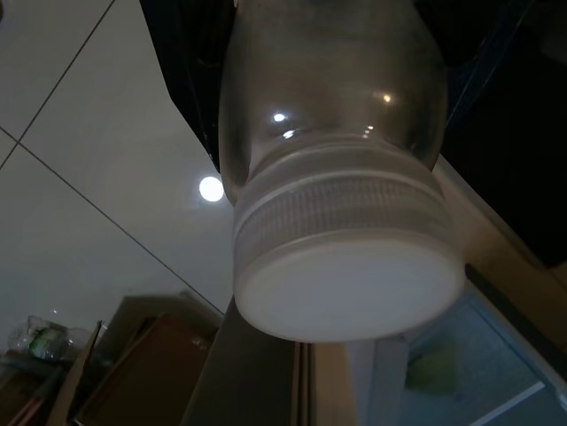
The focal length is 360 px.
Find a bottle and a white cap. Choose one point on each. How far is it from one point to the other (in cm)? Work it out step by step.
Bottle: pixel (333, 93), depth ~ 6.2 cm
White cap: pixel (347, 255), depth ~ 5.2 cm
Difference in the image plane ~ 2.7 cm
Depth difference = 6.2 - 5.2 = 1.0 cm
Total distance = sqrt(difference in the image plane**2 + depth difference**2) = sqrt(2.7**2 + 1.0**2) = 2.9 cm
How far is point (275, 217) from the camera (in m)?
0.055
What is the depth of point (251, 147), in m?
0.066
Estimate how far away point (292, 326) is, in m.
0.065
